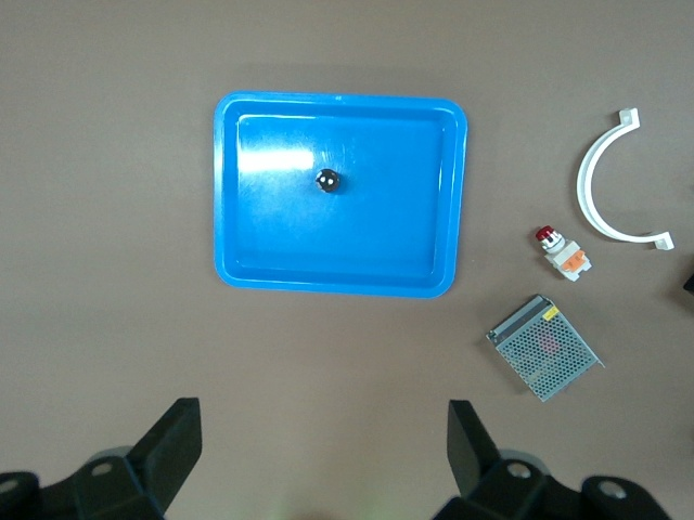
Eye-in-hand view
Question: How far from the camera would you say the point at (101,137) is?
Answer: about 0.59 m

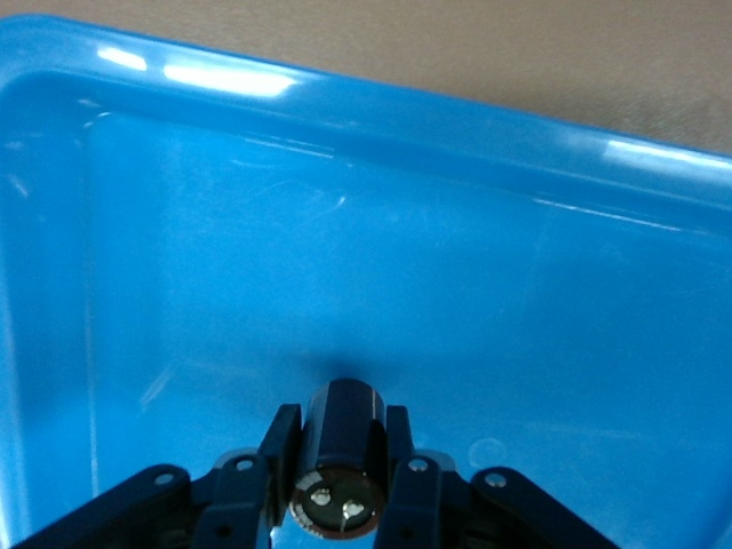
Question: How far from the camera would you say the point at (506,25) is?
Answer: about 0.14 m

